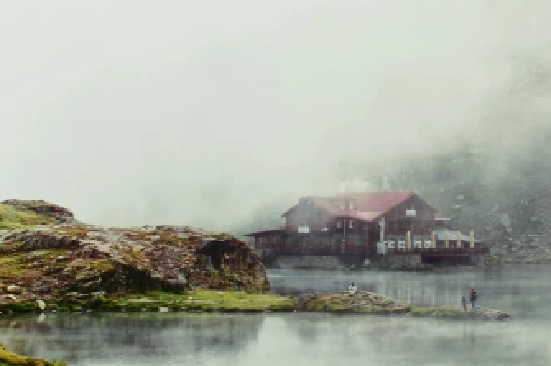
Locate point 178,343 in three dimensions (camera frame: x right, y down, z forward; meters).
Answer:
(-9.84, 16.85, 81.36)

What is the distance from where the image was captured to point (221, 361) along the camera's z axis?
230 ft

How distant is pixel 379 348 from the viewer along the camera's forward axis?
77.5 metres

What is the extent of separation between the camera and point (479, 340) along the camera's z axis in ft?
262

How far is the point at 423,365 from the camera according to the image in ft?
219

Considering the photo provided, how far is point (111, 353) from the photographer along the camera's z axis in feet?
239

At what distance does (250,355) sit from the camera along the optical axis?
2912 inches

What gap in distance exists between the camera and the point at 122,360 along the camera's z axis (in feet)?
226

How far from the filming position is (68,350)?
74.0m

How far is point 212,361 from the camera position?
69.9 m
